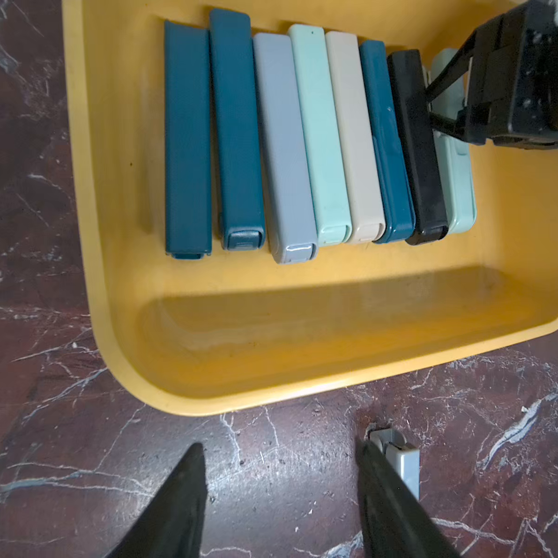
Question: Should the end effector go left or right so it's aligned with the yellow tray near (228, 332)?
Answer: My answer: left.

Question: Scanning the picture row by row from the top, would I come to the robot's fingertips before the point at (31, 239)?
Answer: No.

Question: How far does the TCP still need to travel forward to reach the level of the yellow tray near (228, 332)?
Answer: 4.7 inches more.

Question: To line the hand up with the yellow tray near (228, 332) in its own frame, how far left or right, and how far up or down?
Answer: It's 1.5 inches to the left and 1.8 inches down.

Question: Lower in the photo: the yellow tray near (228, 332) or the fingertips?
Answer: The fingertips are lower in the photo.

